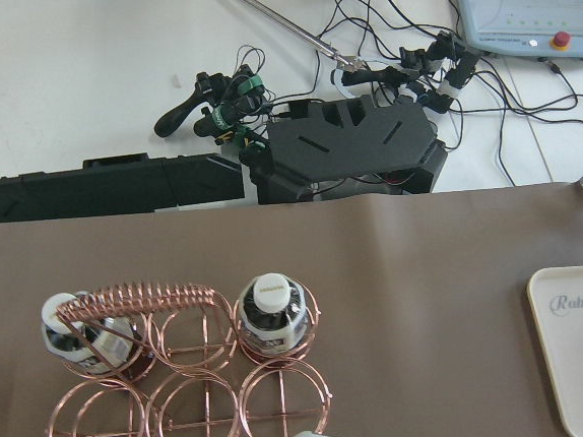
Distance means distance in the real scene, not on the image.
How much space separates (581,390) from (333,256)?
0.34 m

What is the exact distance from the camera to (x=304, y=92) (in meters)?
0.91

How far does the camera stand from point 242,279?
621 mm

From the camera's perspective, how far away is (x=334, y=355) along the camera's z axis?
57.6 cm

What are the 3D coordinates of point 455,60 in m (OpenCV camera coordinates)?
(0.283, -0.273, 0.826)

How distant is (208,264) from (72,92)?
513mm

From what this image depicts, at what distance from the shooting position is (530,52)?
2.980ft

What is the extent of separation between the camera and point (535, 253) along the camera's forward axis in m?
0.64

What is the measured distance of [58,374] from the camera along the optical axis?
559mm

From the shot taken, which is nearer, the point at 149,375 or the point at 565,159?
the point at 149,375

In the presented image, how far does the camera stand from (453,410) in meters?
0.55

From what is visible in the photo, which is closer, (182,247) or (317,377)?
(317,377)

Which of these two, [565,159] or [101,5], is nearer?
[565,159]

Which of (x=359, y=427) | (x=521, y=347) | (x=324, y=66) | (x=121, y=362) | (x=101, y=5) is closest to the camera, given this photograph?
(x=121, y=362)

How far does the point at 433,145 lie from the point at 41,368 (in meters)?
0.60

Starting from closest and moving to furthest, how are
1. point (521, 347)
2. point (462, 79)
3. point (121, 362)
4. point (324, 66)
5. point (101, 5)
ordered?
point (121, 362) < point (521, 347) < point (462, 79) < point (324, 66) < point (101, 5)

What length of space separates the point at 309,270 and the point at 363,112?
26.7 centimetres

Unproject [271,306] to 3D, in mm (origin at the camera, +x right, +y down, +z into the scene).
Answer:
(-16, 72, 385)

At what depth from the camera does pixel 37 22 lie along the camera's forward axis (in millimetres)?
990

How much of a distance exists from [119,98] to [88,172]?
324mm

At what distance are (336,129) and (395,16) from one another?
1.464 feet

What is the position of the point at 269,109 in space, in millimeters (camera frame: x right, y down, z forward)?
(-37, -183, 797)

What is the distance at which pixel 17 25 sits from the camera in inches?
38.83
